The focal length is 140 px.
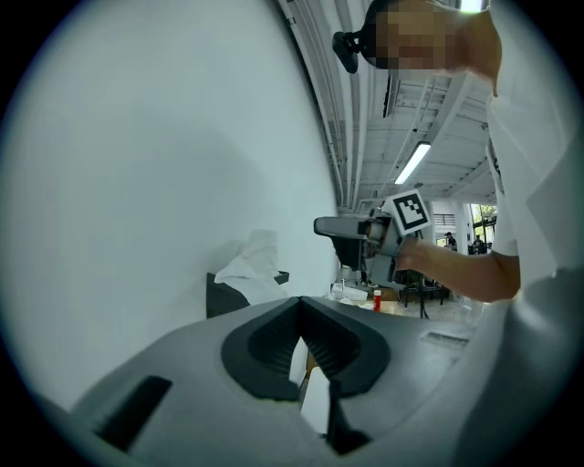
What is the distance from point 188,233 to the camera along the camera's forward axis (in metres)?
0.214

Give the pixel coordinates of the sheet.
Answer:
[246, 272]

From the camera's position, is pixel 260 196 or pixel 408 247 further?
pixel 260 196

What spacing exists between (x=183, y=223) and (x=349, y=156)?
224.8 centimetres

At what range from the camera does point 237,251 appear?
34.1 cm

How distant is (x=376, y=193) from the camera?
138.24 inches

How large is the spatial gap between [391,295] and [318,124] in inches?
157.14

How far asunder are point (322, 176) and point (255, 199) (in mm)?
1319

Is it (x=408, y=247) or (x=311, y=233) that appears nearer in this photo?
(x=408, y=247)

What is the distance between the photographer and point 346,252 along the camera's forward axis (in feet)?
0.843

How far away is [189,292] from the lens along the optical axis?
0.699 feet

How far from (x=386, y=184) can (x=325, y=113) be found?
267.1cm

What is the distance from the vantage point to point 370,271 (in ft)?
0.651

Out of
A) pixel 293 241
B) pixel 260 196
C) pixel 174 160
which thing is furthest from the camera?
pixel 293 241

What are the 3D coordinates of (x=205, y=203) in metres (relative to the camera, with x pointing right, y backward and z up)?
(-0.180, -0.249, 0.058)

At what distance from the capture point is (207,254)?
25.6 centimetres

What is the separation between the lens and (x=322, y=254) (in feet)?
5.249

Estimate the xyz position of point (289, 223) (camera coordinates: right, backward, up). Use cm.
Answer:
(-2.2, -65.9, 4.4)

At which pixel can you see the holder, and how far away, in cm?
(218, 296), 24.3 cm

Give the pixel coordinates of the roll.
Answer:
(264,243)
